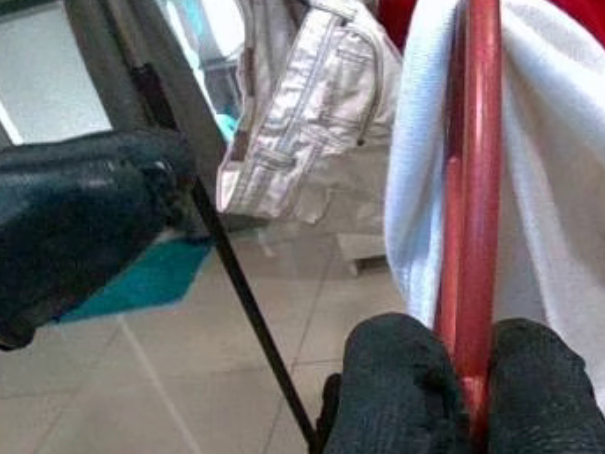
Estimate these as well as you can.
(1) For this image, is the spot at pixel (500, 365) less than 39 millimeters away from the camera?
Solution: Nope
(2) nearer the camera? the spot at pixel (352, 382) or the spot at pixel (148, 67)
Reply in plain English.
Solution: Between the spot at pixel (352, 382) and the spot at pixel (148, 67), the lens is nearest to the spot at pixel (352, 382).
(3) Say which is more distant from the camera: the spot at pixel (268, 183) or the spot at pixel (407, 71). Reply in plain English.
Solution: When the spot at pixel (268, 183) and the spot at pixel (407, 71) are compared by camera distance, the farther is the spot at pixel (268, 183).
